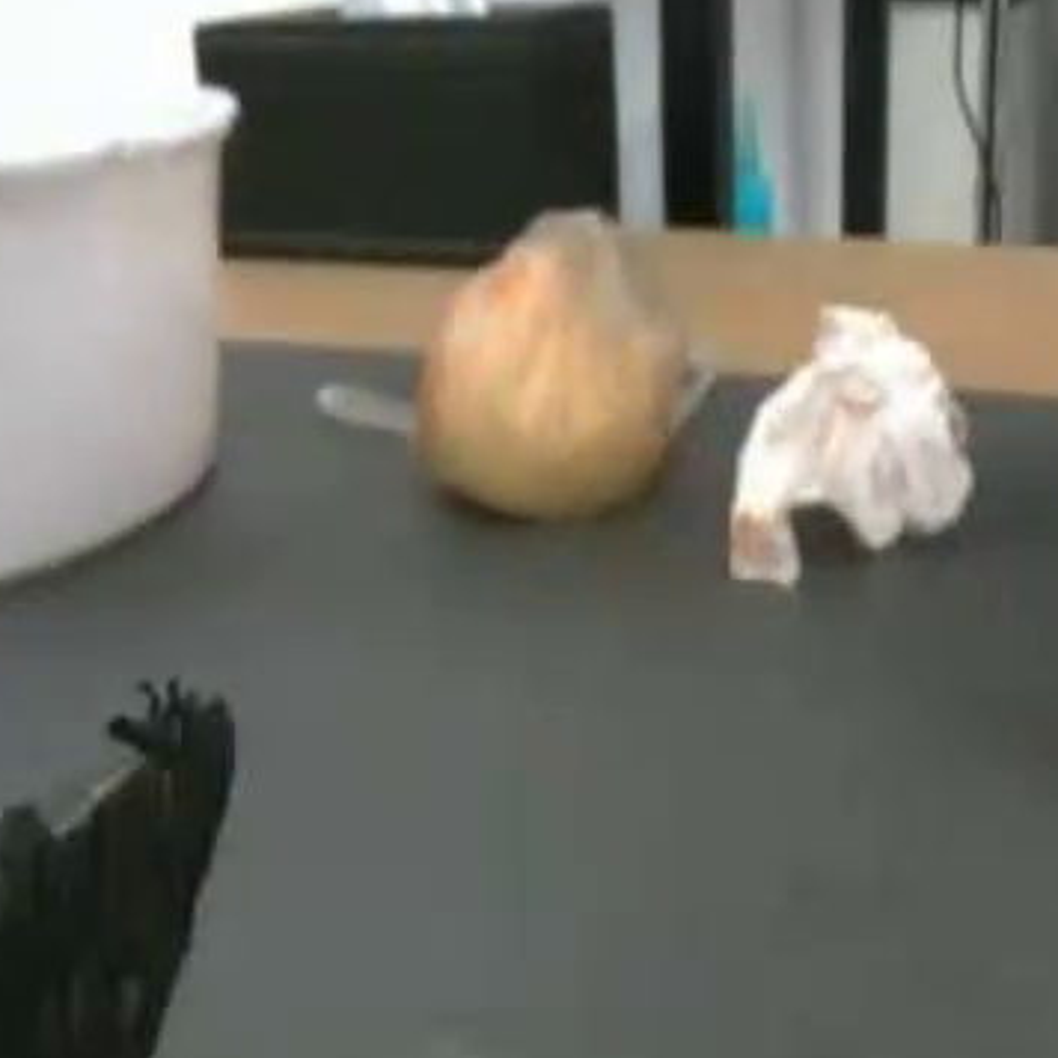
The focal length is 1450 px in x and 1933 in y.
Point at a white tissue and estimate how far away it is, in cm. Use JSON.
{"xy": [860, 429], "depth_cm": 43.8}
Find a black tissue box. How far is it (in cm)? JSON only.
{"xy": [405, 141], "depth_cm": 80.3}
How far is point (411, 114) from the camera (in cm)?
79.8
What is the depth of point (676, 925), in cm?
29.6
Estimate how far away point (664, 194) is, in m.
1.073
